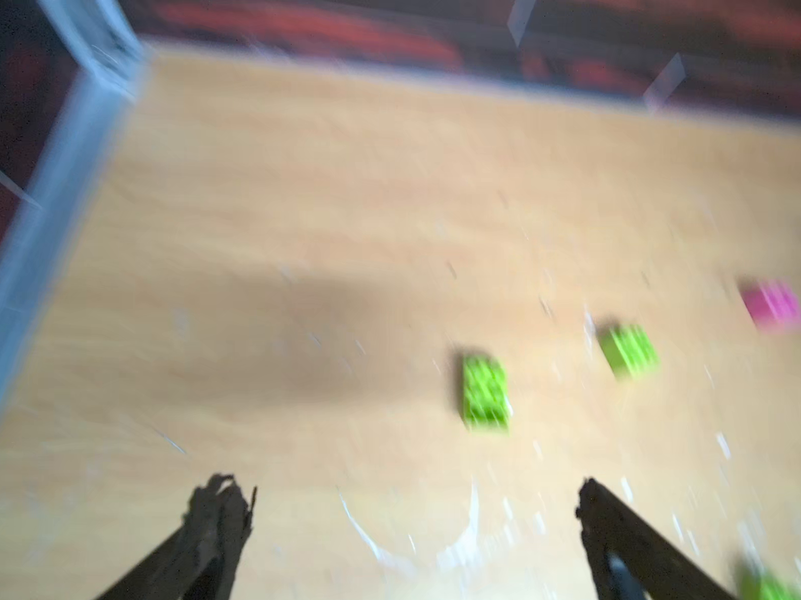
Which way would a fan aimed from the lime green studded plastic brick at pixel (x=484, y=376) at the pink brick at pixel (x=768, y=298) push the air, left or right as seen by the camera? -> right
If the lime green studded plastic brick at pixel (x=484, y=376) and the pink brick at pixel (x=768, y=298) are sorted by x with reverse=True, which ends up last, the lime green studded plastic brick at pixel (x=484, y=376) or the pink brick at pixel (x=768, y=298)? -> the lime green studded plastic brick
